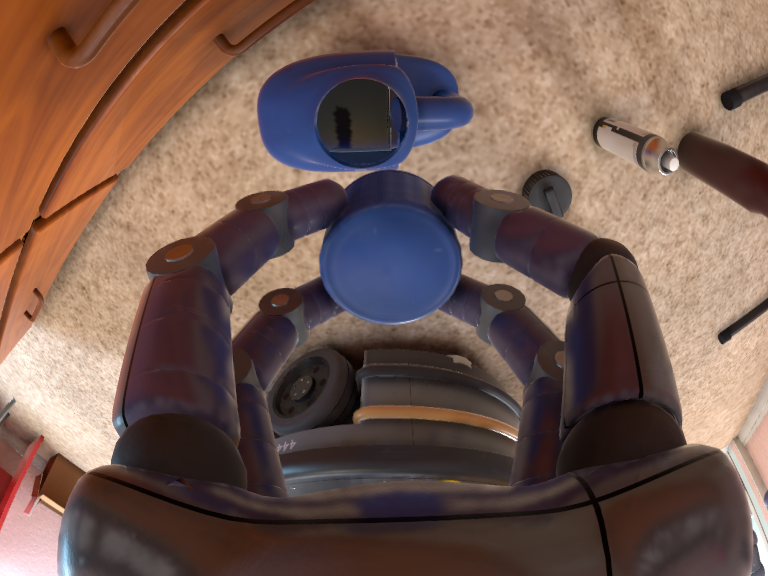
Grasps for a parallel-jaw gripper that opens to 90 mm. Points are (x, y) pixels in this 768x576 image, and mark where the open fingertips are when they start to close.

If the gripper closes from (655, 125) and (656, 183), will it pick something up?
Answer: Yes

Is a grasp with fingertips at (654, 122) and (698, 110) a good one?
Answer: No

